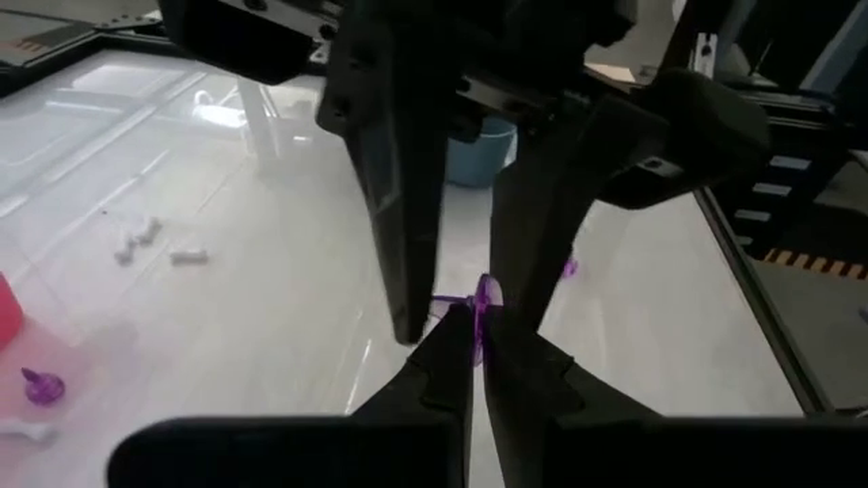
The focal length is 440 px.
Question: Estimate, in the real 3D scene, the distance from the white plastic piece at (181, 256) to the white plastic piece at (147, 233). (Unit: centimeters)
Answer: 4.1

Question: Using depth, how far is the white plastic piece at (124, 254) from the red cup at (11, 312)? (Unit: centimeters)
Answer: 7.2

